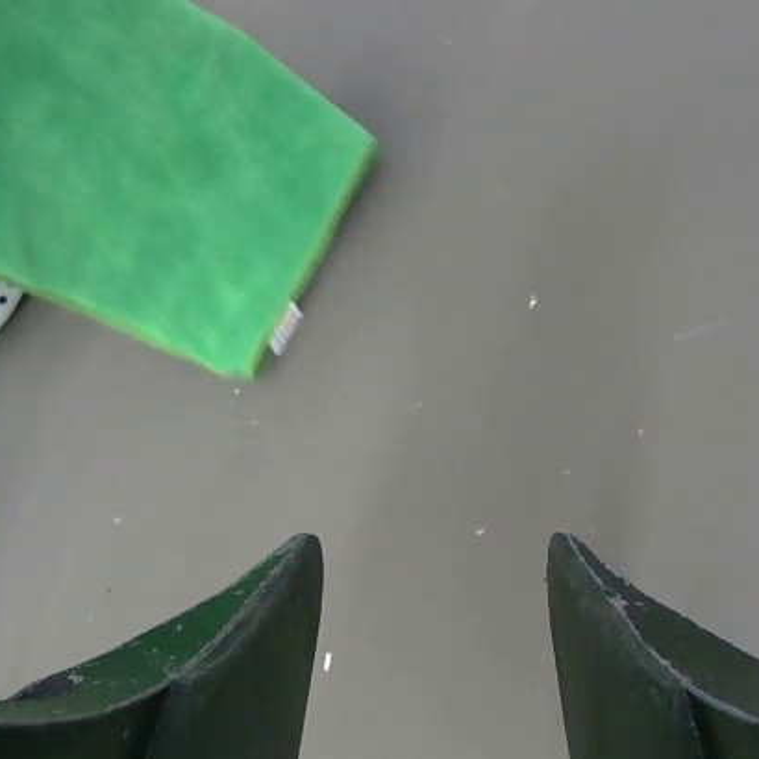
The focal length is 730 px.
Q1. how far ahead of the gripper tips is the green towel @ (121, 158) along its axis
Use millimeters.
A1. ~211 mm

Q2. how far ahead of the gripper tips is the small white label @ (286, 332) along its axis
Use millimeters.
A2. ~202 mm

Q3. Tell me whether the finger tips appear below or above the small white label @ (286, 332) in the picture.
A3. below

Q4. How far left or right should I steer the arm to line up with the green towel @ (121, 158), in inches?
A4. left: 5.3 in

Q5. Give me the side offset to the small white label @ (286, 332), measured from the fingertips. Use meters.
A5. left: 0.079 m

